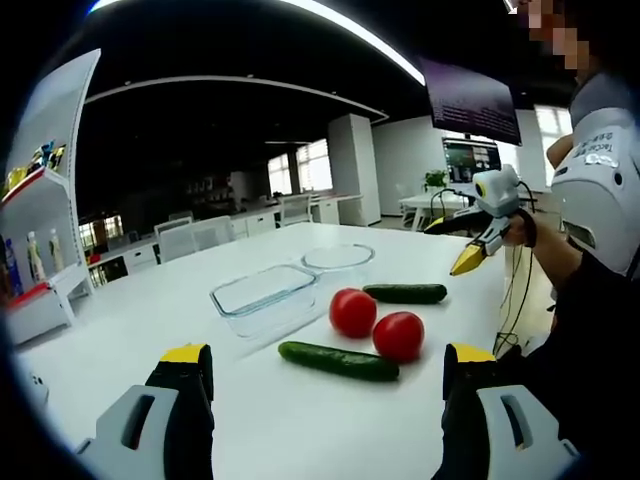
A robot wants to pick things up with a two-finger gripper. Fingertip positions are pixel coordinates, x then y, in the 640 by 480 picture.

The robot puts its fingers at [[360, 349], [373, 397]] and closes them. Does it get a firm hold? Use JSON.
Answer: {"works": true}

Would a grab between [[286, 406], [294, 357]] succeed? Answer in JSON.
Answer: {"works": false, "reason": "finger_hits_object"}

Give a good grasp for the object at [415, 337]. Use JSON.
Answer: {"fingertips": [[351, 348], [369, 398]]}

